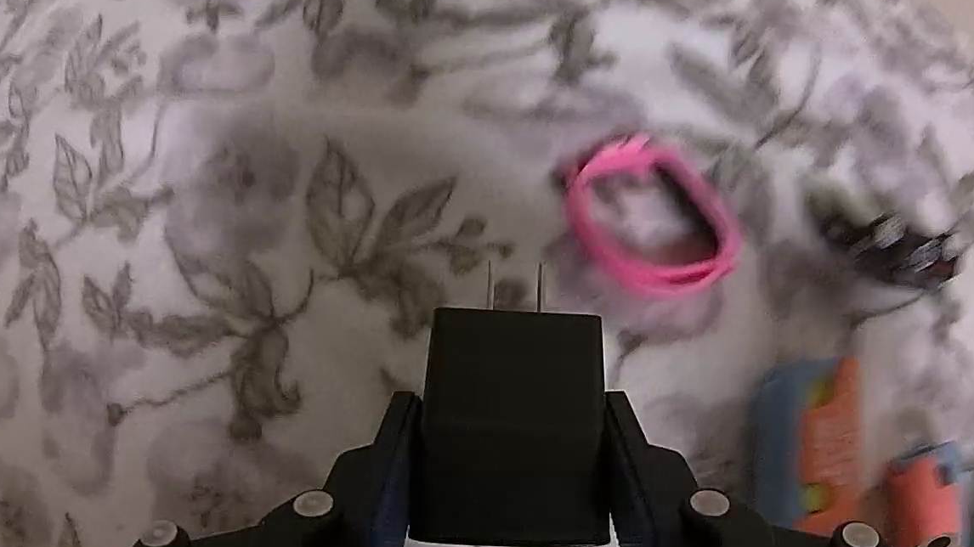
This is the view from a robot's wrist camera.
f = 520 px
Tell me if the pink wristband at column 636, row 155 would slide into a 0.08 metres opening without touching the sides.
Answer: Yes
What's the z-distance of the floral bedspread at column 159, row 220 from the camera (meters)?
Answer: Roughly 0.180 metres from the viewpoint.
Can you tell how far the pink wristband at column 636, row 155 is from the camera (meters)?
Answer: The depth is 0.182 metres.
